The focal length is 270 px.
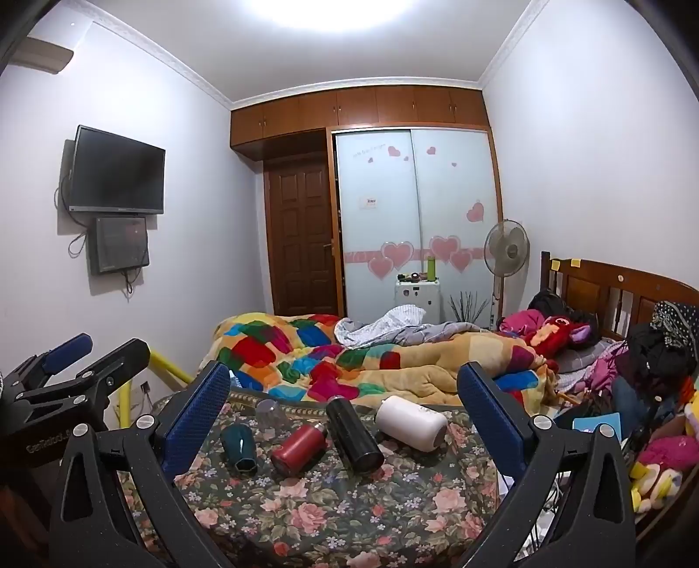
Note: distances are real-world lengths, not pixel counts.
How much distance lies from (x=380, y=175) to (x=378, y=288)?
1.012 metres

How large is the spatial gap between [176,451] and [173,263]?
75.44 inches

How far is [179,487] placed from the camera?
0.351 metres

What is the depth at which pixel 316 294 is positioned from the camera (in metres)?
3.135

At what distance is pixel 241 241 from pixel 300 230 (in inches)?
27.86

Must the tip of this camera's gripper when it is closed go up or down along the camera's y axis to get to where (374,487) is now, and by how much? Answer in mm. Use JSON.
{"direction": "down", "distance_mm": 310}

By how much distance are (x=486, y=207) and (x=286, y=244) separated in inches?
86.14

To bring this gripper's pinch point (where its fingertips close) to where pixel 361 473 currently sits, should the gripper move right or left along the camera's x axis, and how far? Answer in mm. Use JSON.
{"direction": "right", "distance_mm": 36}

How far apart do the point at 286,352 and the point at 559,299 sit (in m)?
1.426

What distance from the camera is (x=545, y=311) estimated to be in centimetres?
115.8

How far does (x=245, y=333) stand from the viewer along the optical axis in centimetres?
109.3

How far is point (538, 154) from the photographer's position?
4.293 ft

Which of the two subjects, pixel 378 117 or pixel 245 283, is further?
pixel 245 283

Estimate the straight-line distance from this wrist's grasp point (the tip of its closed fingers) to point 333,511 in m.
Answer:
0.384

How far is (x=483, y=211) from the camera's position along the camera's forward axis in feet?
7.013

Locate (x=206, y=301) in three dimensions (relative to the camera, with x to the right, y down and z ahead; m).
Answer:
(-1.093, 0.098, 2.016)

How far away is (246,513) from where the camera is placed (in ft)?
1.045

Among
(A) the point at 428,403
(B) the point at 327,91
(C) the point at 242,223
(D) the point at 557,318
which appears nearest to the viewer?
(A) the point at 428,403

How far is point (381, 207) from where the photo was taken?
2285mm

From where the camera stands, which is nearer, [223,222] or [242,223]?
[223,222]

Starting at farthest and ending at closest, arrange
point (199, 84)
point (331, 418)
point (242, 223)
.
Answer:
point (242, 223) > point (199, 84) > point (331, 418)

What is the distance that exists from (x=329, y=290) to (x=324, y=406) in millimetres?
2368

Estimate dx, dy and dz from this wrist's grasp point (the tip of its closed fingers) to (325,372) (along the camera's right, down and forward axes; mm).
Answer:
(-55, 252, 775)

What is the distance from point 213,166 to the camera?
6.765ft

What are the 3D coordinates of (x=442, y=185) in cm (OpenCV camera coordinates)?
(90.4, -92.3, 215.6)

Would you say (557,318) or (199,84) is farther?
(199,84)

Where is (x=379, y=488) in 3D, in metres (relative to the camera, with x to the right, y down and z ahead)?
(0.068, 0.346, 0.373)
